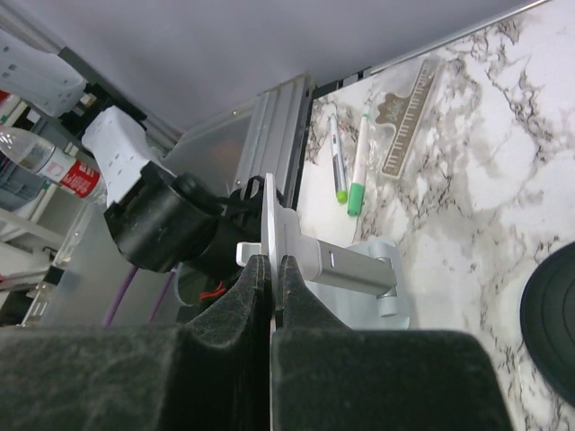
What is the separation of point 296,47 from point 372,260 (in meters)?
0.377

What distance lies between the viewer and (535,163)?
10.30 inches

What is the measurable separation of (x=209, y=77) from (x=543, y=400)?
54.4 cm

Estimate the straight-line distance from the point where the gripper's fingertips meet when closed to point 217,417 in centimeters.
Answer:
9.8

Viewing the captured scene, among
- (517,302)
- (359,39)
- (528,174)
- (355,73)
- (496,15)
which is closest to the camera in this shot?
(517,302)

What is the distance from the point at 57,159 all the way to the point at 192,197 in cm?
48.9

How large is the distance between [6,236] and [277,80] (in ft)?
6.054

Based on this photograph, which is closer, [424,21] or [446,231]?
[446,231]

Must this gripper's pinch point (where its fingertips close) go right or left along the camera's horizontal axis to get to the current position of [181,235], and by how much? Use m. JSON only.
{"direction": "left", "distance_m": 0.086}

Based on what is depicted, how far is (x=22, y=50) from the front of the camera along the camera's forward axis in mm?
346

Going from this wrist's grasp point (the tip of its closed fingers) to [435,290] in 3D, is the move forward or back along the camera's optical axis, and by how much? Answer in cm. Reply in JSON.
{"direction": "forward", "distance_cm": 10.9}

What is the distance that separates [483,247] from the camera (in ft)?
0.832

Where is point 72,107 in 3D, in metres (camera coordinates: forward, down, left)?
(0.427, -0.136, 0.268)

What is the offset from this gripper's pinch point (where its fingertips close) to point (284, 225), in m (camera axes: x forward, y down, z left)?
(0.009, -0.016, -0.003)

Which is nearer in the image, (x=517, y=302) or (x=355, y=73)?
(x=517, y=302)

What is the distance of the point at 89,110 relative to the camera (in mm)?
443

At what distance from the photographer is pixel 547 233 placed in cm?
23.4

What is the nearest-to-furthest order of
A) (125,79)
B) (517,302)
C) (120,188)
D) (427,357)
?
(427,357)
(517,302)
(120,188)
(125,79)

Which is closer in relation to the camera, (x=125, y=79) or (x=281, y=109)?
(x=281, y=109)

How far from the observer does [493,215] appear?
10.26 inches

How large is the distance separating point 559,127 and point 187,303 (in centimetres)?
39.4

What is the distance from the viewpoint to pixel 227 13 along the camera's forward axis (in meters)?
0.450

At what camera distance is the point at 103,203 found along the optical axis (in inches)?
28.16

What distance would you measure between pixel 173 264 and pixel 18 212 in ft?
6.057

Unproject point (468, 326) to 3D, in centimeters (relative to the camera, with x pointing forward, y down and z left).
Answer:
(23.4, 7.3, -11.9)

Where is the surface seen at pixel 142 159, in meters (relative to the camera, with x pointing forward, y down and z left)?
(0.328, -0.055, 0.138)

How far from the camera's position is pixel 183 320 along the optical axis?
0.398 meters
